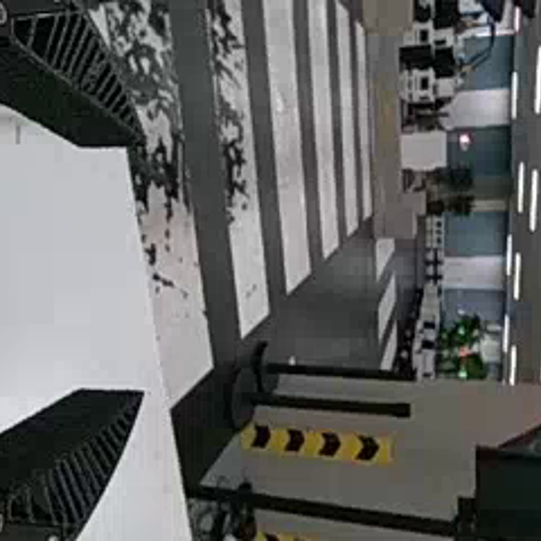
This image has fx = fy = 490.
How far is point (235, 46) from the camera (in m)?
2.50
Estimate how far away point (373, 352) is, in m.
6.72
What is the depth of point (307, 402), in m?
2.44
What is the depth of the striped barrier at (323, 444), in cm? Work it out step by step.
True size ~ 79.2 cm
Endpoints: (242, 436), (392, 452)
Size in pixels = sqrt((392 - 242)**2 + (452 - 436)**2) = 151 px
Depth = focal length * true size / size in pixels = 490 * 79.2 / 151 = 257.0 cm
